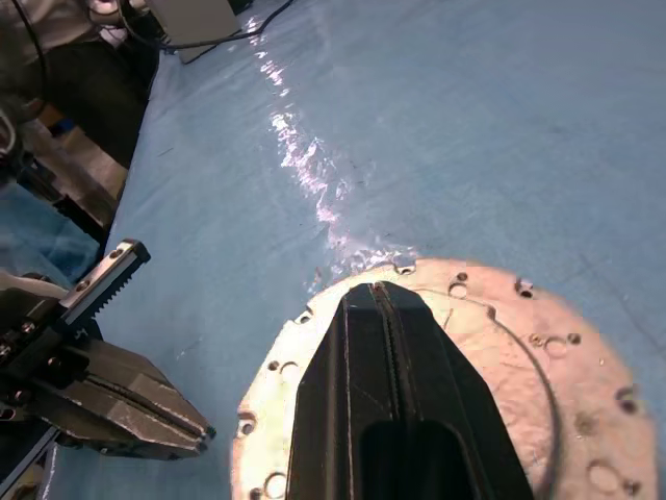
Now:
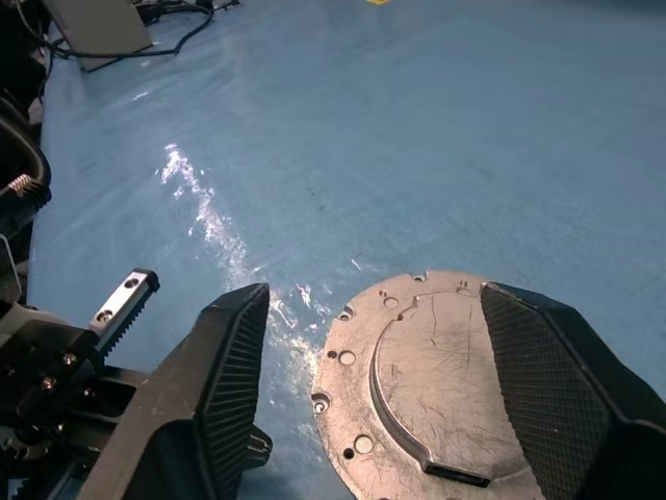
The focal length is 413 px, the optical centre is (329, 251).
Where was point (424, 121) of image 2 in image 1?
[495, 73]
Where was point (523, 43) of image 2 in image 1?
out of view
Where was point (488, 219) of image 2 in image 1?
[555, 189]
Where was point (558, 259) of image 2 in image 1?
[648, 243]
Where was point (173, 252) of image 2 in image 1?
[214, 231]
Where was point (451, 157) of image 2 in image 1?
[521, 114]
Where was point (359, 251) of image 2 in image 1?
[390, 231]
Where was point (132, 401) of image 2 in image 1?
on the gripper
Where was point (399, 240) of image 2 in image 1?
[437, 217]
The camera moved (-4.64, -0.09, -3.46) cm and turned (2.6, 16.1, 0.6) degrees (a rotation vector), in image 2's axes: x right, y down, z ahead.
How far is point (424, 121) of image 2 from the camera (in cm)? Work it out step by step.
Same point in image 1: (495, 73)
Lens distortion: small
Corrected for the turn = (495, 73) rotated by (-2.6, -16.1, -0.6) degrees = (368, 105)
Shift in x = 368 - 424 = -56 px
Pixels from centre = 368 - 329 = 39 px
Depth = (focal length · move right - pixels from centre · move ahead) / shift = (413 · (-4.64) - 39 · (-3.46)) / (-56) = (-1916.32 - (-134.94)) / (-56) = -1781.38 / (-56) = 31.8 cm
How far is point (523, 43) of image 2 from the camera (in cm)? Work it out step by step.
Same point in image 1: out of view, so can't triangulate
Depth ≈ 37.4 cm
